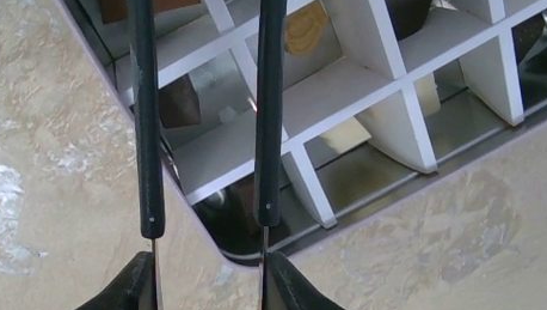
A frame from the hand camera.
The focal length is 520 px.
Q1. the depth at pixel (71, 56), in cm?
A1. 20.9 centimeters

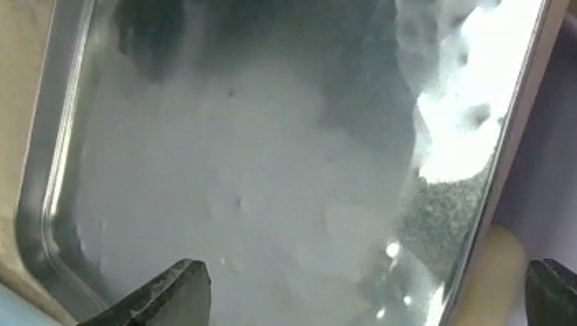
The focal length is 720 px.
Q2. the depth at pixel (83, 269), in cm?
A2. 28.1 centimeters

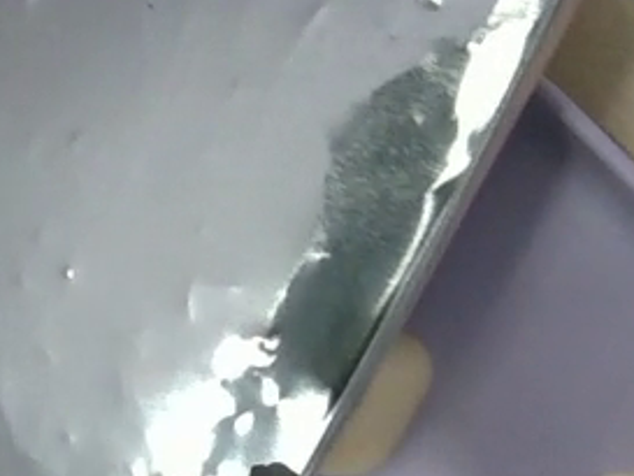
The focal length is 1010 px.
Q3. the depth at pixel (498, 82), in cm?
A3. 19.1 centimeters

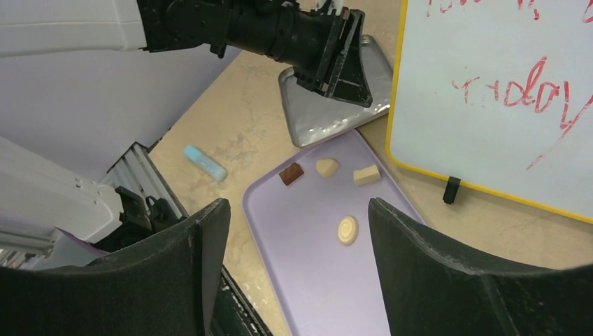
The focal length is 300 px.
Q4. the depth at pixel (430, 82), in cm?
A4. 33.2 centimeters

